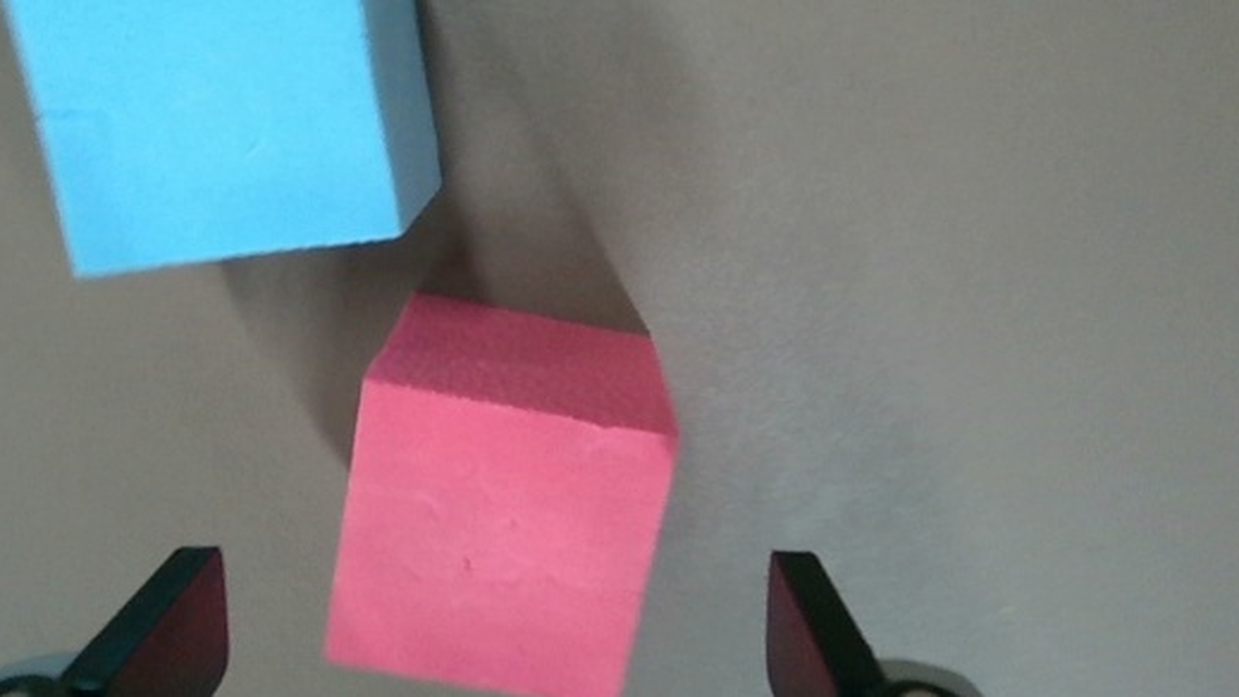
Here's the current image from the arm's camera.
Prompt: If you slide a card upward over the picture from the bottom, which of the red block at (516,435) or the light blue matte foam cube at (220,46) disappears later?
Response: The light blue matte foam cube.

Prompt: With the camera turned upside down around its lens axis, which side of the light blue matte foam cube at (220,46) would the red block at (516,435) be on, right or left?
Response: Left.

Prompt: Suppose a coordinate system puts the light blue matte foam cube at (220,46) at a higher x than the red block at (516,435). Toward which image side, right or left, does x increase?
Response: Left.

